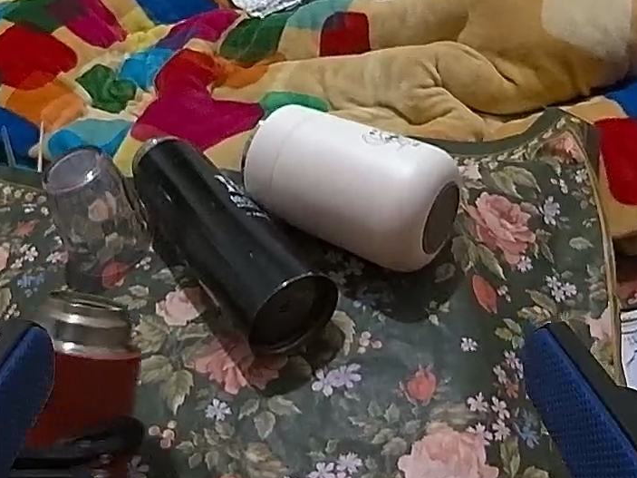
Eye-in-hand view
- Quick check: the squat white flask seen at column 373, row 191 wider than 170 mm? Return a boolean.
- False
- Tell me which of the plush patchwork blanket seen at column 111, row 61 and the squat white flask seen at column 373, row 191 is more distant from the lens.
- The plush patchwork blanket
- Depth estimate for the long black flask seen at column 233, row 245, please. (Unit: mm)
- 337 mm
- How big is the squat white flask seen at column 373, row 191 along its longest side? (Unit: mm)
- 147 mm
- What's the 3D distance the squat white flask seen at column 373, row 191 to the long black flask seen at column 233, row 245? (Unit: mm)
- 90 mm
